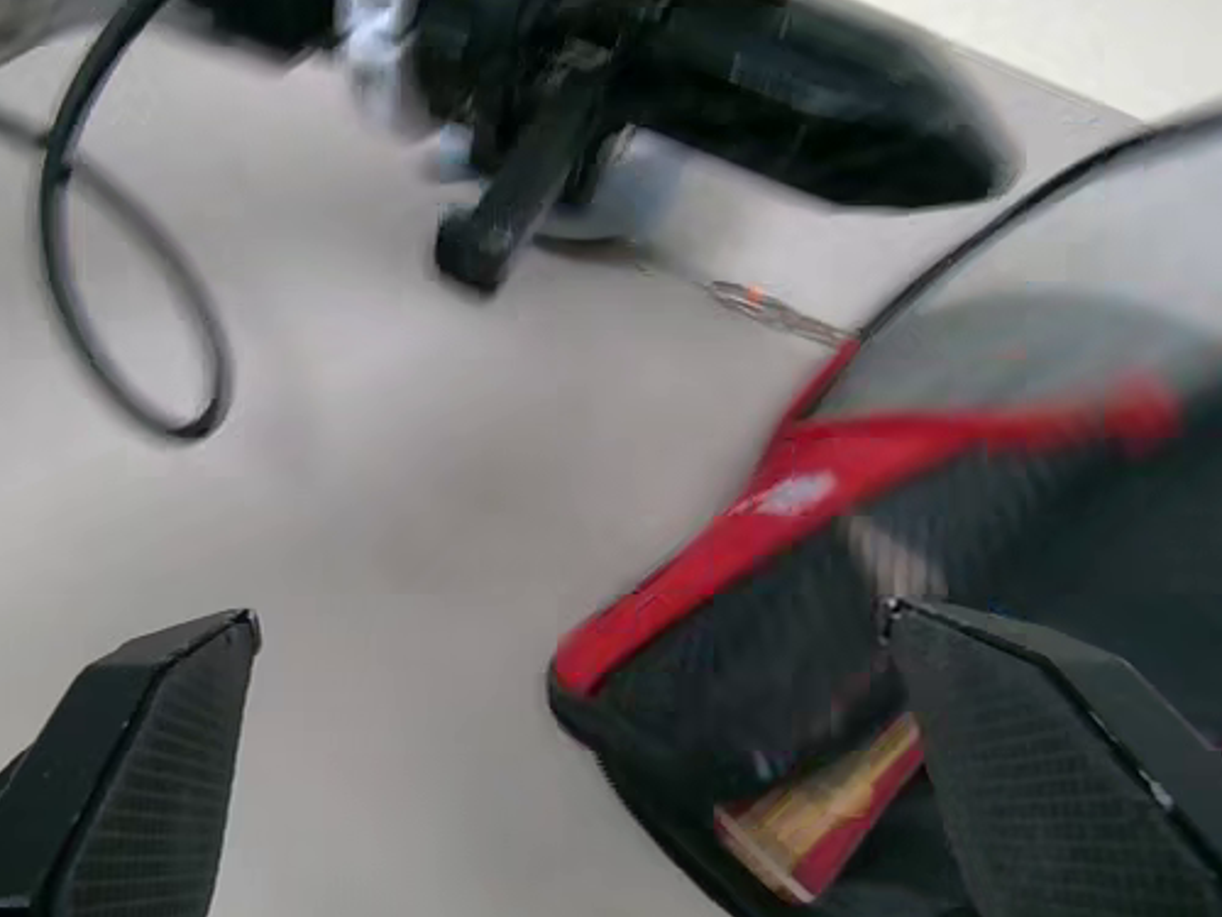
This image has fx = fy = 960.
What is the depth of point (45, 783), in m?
0.067
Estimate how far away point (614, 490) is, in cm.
31.0
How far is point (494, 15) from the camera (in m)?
0.171
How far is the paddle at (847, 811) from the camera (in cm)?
25.2
